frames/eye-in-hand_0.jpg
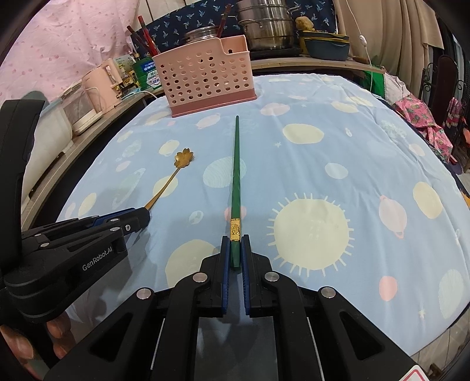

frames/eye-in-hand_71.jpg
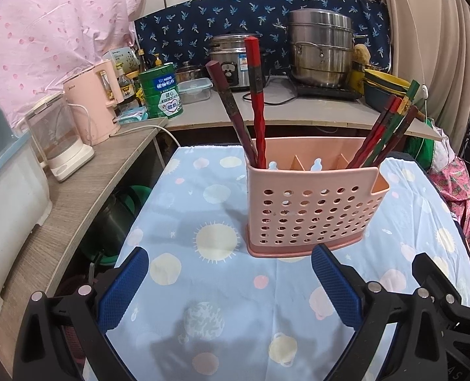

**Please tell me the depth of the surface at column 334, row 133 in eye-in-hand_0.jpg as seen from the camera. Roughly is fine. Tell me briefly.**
Its depth is about 200 mm.

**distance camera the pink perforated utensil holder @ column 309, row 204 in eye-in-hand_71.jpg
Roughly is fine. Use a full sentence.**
The pink perforated utensil holder @ column 309, row 204 in eye-in-hand_71.jpg sits about 197 mm away.

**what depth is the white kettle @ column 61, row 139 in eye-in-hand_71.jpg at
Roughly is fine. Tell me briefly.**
Estimated at 470 mm.

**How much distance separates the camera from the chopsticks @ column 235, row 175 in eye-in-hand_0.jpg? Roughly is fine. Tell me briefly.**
Maybe 173 mm.

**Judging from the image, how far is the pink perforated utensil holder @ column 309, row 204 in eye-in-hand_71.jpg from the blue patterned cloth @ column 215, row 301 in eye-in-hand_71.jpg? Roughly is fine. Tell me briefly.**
162 mm

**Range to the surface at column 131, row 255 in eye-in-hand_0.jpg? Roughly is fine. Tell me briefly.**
143 mm from the camera.

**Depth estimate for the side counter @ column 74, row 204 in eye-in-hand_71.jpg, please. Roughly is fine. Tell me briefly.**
That's 316 mm.

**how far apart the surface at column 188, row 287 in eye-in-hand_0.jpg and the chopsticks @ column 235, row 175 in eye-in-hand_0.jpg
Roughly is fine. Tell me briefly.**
approx 123 mm

